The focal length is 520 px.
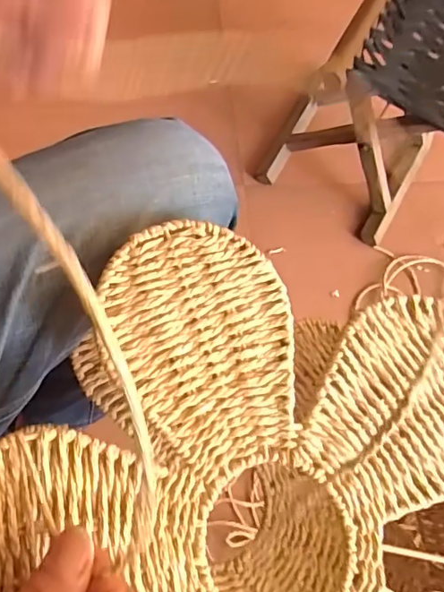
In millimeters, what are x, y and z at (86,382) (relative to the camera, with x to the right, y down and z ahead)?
(-104, 62, 376)

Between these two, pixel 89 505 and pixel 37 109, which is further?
pixel 89 505

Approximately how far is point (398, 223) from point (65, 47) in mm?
800

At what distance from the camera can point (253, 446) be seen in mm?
301

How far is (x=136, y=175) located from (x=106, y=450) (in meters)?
0.163

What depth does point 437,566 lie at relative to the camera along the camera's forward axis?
443 millimetres

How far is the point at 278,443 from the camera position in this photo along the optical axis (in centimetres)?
30.6

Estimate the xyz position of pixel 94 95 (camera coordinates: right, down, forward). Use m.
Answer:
(-0.065, -0.102, 0.243)

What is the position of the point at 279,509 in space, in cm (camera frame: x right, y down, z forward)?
(3.4, 15.2, 41.4)

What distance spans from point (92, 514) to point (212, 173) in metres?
0.215

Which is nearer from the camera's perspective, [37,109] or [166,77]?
[37,109]

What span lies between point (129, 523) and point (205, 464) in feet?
0.163

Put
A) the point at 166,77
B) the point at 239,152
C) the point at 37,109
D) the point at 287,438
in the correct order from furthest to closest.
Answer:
the point at 239,152 → the point at 287,438 → the point at 166,77 → the point at 37,109

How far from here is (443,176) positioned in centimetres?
95.6

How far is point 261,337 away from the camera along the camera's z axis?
1.027 ft

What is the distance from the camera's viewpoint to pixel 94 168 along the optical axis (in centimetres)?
31.3

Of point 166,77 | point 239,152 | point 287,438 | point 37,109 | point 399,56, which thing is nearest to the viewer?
point 37,109

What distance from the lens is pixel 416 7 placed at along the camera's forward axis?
718 mm

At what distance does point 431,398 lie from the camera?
0.343 metres

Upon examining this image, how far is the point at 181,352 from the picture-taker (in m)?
0.294

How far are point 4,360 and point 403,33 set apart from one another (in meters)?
0.657

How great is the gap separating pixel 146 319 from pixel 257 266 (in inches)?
2.95
